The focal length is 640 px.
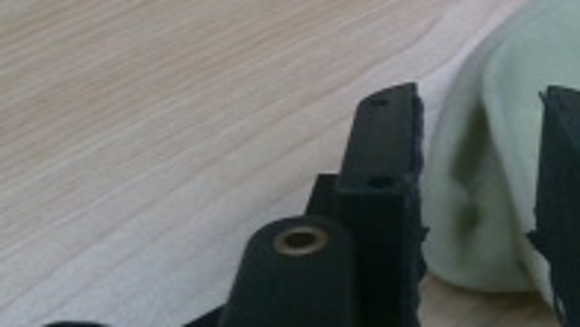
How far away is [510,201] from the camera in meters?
0.131

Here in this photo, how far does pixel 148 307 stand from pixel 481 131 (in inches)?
3.26

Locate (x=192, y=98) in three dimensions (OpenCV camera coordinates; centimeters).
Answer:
(-2.4, -1.7, 16.9)

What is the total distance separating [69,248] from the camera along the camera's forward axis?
0.155 m

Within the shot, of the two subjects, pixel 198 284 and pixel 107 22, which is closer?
pixel 198 284

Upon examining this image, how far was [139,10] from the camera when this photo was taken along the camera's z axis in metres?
0.184

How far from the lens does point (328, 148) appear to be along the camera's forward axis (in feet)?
0.518

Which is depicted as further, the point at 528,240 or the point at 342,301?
the point at 528,240

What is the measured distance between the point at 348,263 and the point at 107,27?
0.434ft

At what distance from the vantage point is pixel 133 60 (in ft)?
0.579

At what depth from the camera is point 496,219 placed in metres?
0.130

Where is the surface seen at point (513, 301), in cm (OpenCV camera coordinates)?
(4.8, 3.0, 13.2)

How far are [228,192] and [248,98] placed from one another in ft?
0.085

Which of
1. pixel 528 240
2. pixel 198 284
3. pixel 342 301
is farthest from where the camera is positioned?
pixel 198 284

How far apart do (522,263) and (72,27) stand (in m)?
0.132

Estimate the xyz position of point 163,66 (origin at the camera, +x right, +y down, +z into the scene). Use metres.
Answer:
(-0.032, -0.025, 0.174)

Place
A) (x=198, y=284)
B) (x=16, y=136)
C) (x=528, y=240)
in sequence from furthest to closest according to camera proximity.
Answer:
(x=16, y=136), (x=198, y=284), (x=528, y=240)

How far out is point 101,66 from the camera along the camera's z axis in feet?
0.580

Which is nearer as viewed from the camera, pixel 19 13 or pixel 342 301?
pixel 342 301

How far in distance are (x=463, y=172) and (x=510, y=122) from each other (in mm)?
17

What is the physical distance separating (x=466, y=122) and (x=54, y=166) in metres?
0.098

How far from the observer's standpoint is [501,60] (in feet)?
0.501

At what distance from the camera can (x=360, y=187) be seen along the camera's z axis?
79mm
